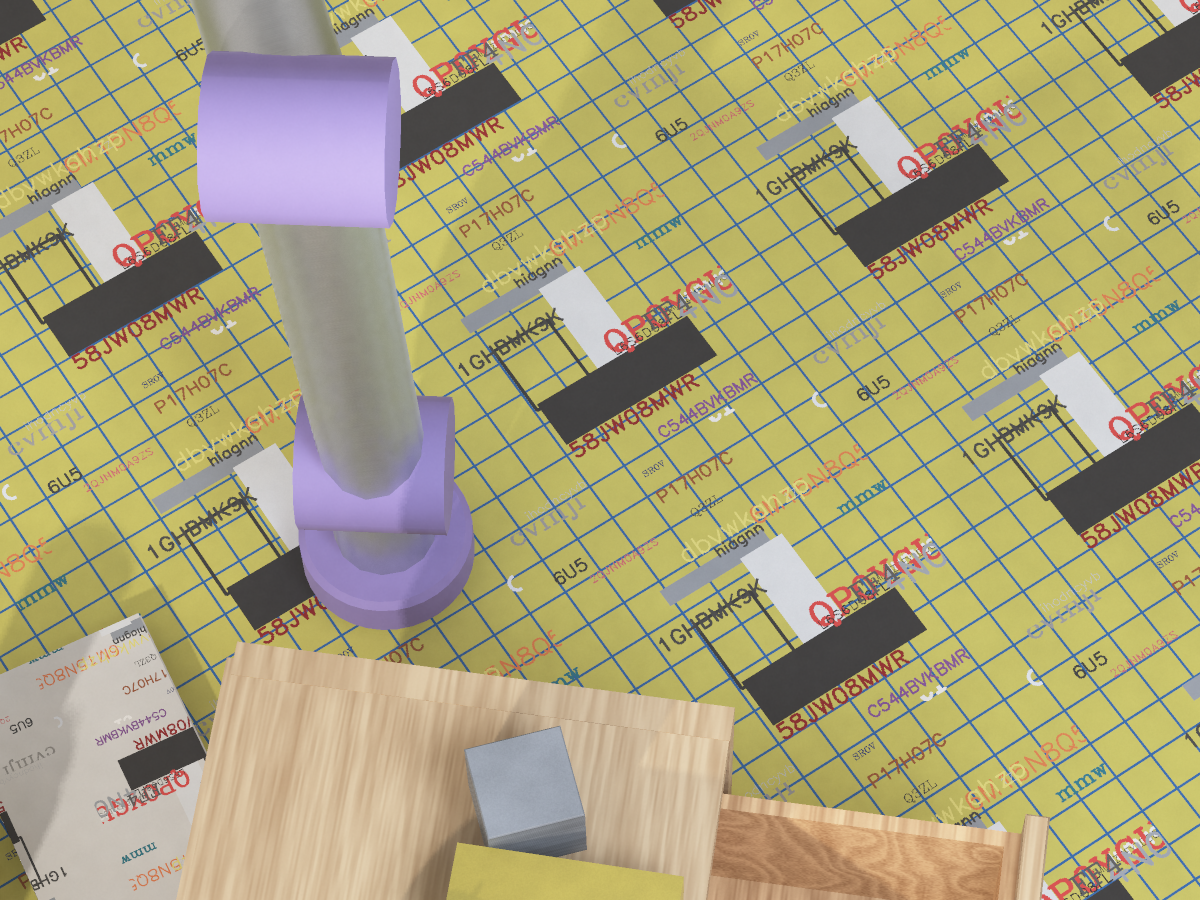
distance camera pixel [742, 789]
I'd estimate 2.23 meters.

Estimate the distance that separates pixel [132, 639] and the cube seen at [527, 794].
About 0.47 meters apart.

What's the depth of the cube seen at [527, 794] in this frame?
About 1.85 meters.

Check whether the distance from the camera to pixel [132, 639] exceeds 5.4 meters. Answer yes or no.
no

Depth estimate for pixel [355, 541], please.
I'd say 2.22 meters.

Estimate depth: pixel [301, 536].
The depth is 2.27 meters.

